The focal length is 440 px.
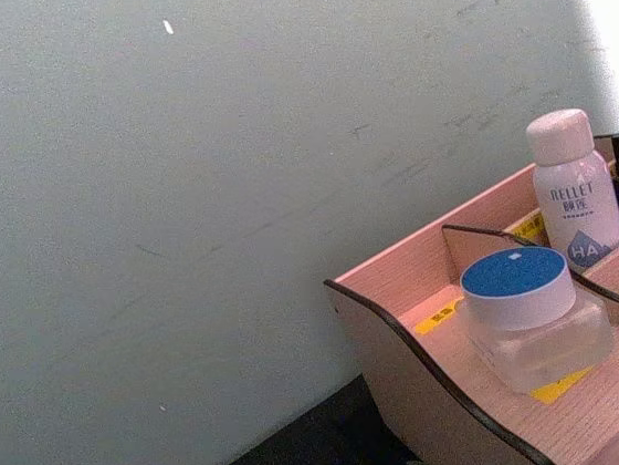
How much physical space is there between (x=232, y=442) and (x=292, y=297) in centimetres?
15.6

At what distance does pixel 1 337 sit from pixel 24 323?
0.019m

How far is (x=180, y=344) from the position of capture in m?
0.391

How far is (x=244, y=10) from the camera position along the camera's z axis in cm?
33.8

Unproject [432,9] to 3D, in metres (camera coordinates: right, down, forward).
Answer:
(0.114, -0.206, 0.391)

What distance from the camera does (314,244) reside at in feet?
1.343

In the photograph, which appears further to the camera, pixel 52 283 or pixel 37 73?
pixel 52 283

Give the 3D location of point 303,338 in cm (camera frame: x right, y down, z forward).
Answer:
(-0.6, 10.3, 43.0)

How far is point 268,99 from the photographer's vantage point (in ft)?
1.188

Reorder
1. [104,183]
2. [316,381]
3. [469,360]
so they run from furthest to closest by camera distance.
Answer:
[316,381], [104,183], [469,360]

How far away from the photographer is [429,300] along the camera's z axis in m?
0.373

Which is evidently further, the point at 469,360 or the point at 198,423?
the point at 198,423

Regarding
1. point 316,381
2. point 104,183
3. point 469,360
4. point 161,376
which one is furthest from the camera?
point 316,381

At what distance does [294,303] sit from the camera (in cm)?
41.8

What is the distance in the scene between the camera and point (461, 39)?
40.8 centimetres

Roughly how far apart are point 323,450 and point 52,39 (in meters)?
0.392

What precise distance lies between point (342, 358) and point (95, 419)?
0.231 m

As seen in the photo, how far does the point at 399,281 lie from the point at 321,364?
0.137 m

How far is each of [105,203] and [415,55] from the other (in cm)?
29.9

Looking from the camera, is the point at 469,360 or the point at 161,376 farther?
the point at 161,376

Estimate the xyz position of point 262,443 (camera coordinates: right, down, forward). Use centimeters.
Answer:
(-4.5, 20.0, 42.3)

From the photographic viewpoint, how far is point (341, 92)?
0.382m

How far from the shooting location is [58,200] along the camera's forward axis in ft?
1.080
